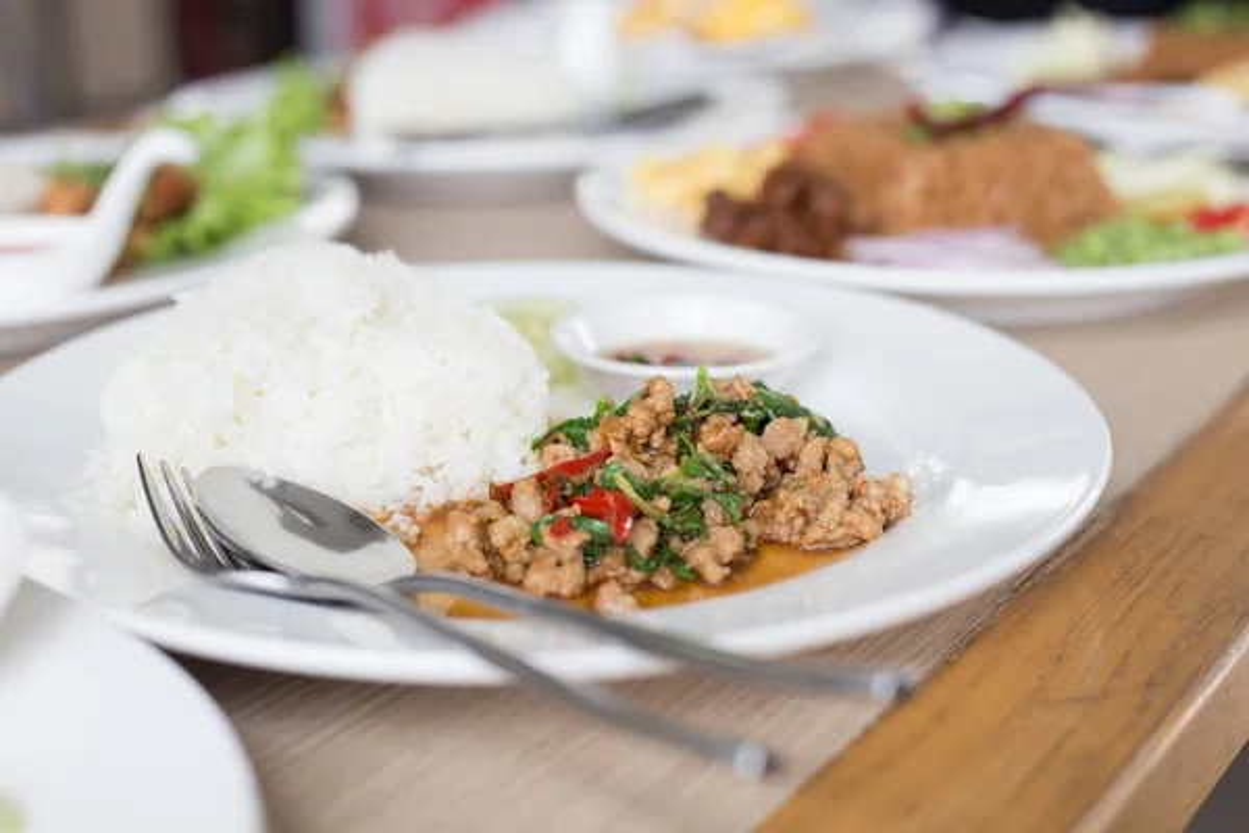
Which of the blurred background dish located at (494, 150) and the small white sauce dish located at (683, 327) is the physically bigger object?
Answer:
The blurred background dish
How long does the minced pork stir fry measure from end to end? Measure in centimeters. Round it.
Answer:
About 11 cm
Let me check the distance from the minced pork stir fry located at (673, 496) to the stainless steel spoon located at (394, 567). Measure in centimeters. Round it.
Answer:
About 7 cm
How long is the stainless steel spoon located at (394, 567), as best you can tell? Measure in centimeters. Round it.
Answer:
About 17 cm
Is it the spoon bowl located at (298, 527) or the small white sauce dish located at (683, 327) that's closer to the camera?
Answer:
The spoon bowl
